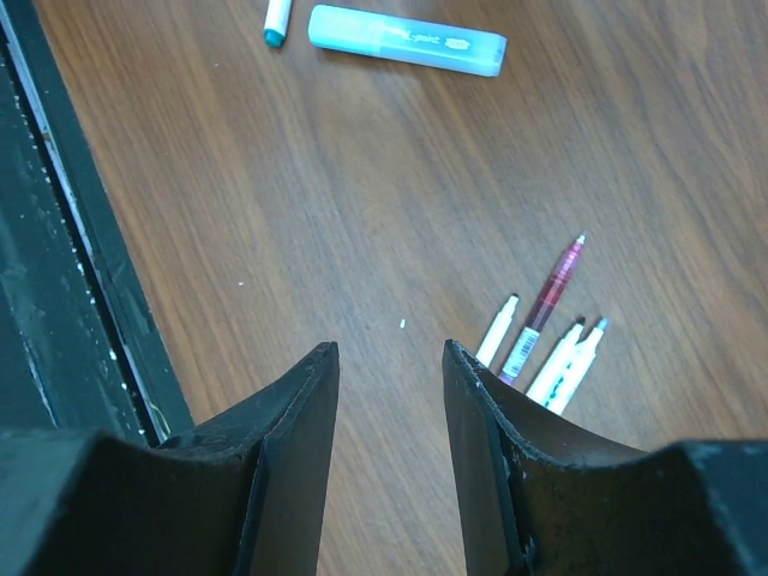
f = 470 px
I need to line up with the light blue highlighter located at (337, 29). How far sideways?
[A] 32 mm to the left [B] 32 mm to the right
A
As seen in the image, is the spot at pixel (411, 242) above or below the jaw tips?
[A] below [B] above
B
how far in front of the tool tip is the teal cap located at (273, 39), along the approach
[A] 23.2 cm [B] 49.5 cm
A
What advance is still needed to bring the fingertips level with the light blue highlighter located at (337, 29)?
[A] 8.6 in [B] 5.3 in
A
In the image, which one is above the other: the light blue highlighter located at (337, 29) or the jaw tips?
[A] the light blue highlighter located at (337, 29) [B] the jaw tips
A
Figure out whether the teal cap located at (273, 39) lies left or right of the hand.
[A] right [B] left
B
